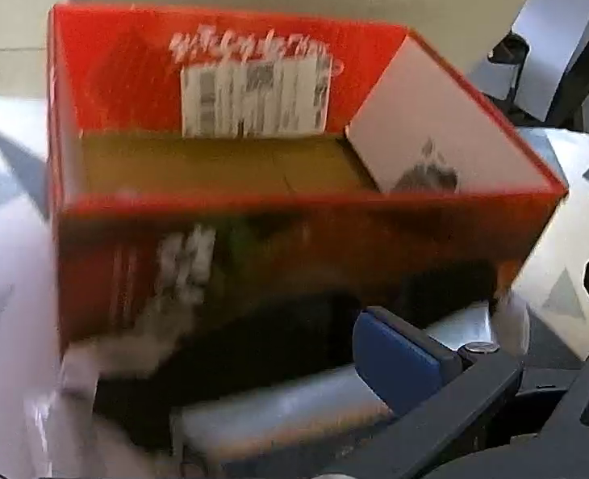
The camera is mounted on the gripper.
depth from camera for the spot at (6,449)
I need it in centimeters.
28.0 cm

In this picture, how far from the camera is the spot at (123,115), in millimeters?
468 mm

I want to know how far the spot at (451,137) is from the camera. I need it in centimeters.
45.4 cm

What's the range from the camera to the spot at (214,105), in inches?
19.3 in

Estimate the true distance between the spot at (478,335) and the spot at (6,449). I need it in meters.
0.250 m

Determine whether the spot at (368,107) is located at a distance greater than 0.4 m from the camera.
Yes

